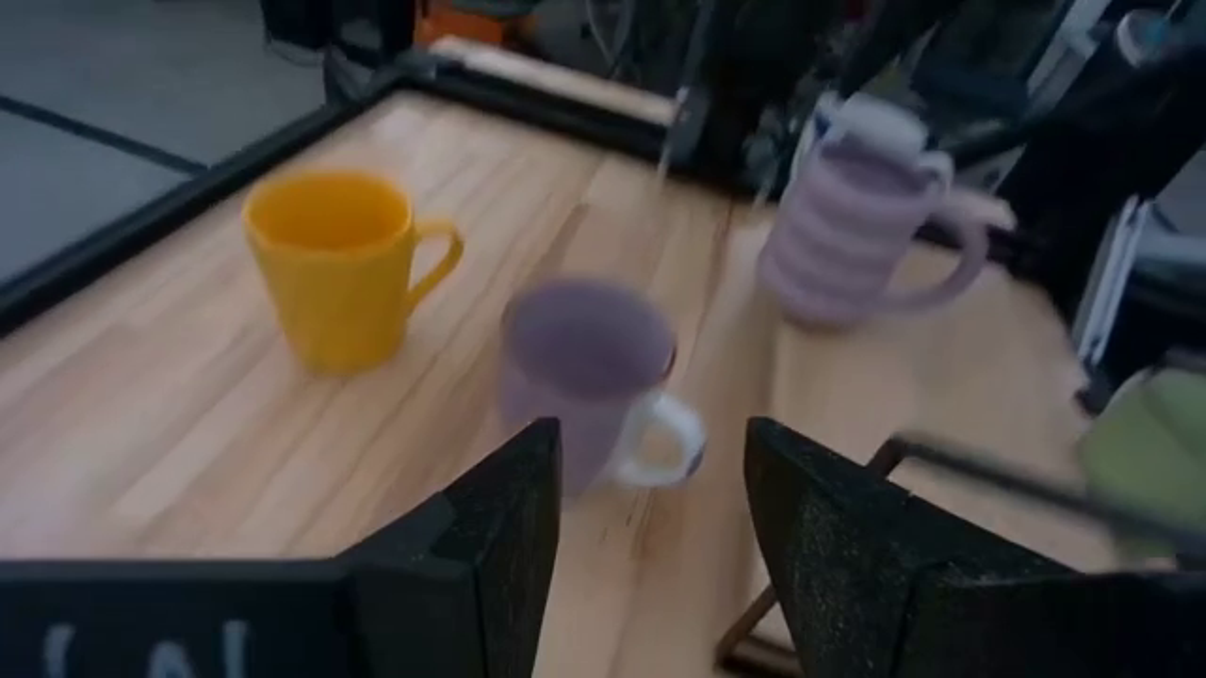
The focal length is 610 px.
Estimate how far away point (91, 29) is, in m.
2.385
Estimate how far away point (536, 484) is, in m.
0.080
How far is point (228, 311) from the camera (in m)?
0.398
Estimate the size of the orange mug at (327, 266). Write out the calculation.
Real size ≈ 10.7 cm
Edges: (284, 330), (386, 179)
Size in the image = √((386 - 284)² + (330 - 179)²) = 182 px
